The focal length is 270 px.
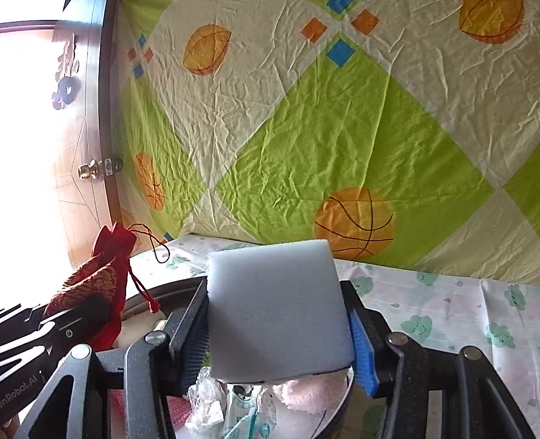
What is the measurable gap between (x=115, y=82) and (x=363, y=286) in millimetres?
890

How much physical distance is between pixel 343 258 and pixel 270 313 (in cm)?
41.6

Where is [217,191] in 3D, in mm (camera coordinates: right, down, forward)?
(-116, -60, 577)

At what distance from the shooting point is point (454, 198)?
34.2 centimetres

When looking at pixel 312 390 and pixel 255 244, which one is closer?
pixel 312 390

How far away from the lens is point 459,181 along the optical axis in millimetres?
329

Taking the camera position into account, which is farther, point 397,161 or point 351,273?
point 351,273

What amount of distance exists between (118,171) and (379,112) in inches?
31.18

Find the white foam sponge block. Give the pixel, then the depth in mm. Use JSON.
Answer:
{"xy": [276, 309], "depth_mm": 98}

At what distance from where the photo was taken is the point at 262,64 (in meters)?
0.431

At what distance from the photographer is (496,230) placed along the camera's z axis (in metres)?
0.326

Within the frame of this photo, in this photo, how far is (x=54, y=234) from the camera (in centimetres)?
125.8

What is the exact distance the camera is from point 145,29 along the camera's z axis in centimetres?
55.5

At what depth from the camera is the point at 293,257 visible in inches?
4.35

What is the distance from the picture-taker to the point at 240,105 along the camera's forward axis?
1.573 feet

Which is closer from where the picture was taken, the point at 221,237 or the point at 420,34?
the point at 420,34

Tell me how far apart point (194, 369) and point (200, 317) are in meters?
0.020

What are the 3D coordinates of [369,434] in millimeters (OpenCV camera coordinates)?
(85, 187, 163)
